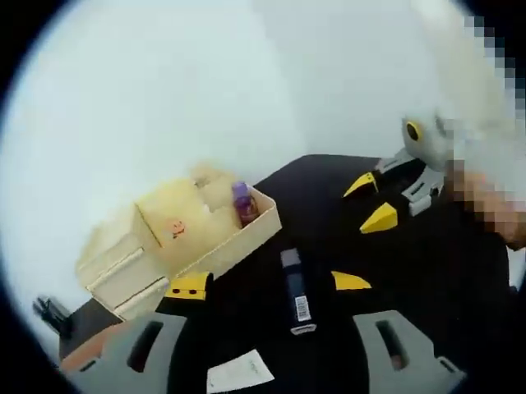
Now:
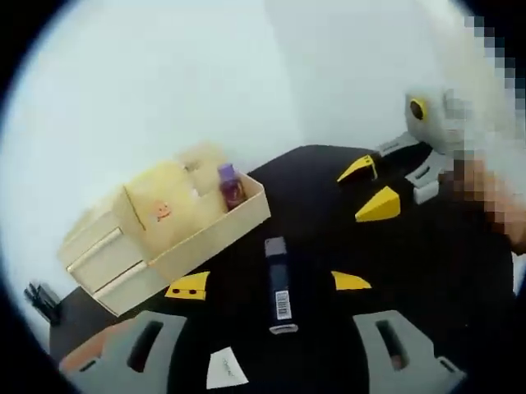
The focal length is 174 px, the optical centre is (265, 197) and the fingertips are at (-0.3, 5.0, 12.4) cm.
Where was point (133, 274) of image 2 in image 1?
[155, 289]
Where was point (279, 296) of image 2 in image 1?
[298, 301]
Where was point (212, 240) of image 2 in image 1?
[229, 254]
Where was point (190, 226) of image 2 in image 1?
[204, 241]
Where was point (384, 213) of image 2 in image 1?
[384, 224]
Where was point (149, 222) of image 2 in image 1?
[165, 239]
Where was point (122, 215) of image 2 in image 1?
[138, 233]
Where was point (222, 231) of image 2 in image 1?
[238, 246]
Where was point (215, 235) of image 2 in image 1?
[232, 249]
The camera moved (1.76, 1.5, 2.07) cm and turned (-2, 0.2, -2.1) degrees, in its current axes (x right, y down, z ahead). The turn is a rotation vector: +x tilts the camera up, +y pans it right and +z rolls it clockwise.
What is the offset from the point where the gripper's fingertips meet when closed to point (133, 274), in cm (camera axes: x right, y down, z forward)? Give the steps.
Same point in image 1: (155, 289)
Lens distortion: too large to triangulate
Depth ≈ 17.2 cm
Right of the camera ≈ -18.4 cm
Down from the camera ≈ 10.7 cm
Offset = (right, down, depth) - fingertips = (-18.4, 10.7, 17.2) - (-0.3, 5.0, 12.4) = (-18.1, 5.7, 4.8) cm
Between the fingers? no
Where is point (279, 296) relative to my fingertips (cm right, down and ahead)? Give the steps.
Same point in image 1: (298, 301)
Lens distortion: too large to triangulate
Depth ≈ 14.5 cm
Right of the camera ≈ 1.3 cm
Down from the camera ≈ 9.4 cm
Offset = (right, down, depth) - fingertips = (1.3, 9.4, 14.5) - (-0.3, 5.0, 12.4) = (1.6, 4.4, 2.1) cm
Between the fingers? no
